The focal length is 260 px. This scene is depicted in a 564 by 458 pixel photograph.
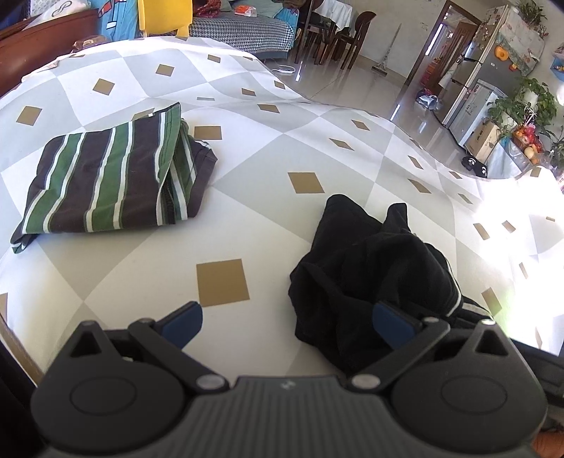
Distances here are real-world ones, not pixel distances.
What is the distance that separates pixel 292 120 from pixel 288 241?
12.63 inches

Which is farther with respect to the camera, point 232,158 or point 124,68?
point 124,68

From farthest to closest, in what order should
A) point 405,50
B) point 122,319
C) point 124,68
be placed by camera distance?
point 405,50 > point 124,68 > point 122,319

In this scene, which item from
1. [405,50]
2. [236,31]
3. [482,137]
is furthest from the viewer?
[405,50]

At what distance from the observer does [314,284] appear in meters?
0.22

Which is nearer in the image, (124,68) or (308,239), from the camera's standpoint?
(308,239)

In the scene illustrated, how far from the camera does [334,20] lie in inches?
72.08

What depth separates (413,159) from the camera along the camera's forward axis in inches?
23.79

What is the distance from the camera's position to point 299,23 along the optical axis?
5.444ft

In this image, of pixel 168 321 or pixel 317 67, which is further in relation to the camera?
pixel 317 67

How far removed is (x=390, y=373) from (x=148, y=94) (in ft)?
2.17

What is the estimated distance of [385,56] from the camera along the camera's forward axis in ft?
11.46

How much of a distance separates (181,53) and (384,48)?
4452mm

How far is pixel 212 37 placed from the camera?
92.1 cm

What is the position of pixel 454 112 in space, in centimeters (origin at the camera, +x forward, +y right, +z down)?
(218.3, 181.0, -142.5)

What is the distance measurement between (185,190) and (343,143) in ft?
1.17

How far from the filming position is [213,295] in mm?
211

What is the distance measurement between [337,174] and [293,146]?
0.08 metres

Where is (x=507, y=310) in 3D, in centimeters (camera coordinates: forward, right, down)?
(31.2, 36.5, 11.3)

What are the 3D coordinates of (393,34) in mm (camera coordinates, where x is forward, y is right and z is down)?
(3144, 1801, -3551)

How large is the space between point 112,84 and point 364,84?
2.65 meters

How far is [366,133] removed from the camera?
1.918 ft

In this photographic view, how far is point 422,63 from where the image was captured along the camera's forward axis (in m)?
3.41
